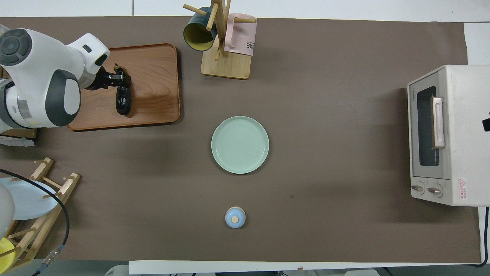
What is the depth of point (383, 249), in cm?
82.2
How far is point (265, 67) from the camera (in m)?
0.88
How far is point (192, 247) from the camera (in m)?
0.82
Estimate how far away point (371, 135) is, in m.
0.85
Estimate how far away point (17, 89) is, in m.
0.46
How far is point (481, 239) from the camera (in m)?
0.82
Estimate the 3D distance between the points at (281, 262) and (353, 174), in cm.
35.9
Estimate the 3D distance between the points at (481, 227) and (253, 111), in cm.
81.0
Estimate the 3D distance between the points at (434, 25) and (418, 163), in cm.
47.9
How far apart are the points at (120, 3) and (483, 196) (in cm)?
119.6
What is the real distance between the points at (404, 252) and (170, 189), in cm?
76.2
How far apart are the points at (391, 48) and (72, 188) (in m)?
1.13
